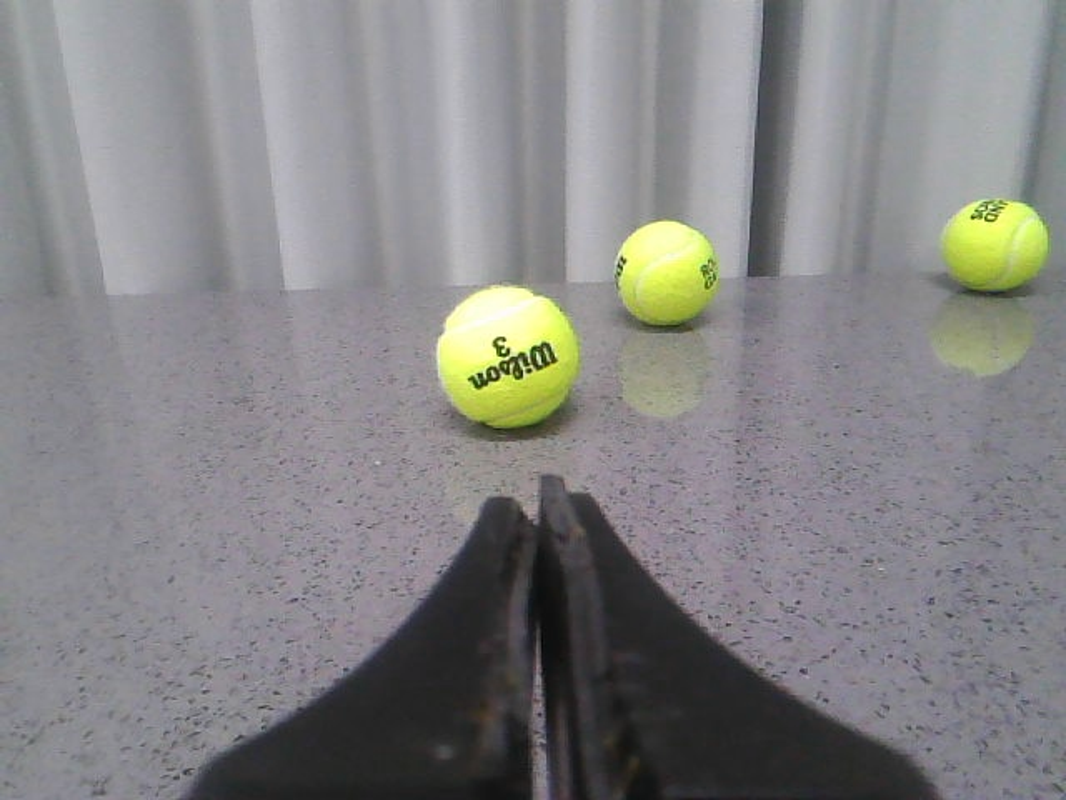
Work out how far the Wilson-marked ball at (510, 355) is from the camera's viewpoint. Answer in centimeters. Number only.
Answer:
36.5
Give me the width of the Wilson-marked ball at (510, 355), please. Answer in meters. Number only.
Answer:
0.066
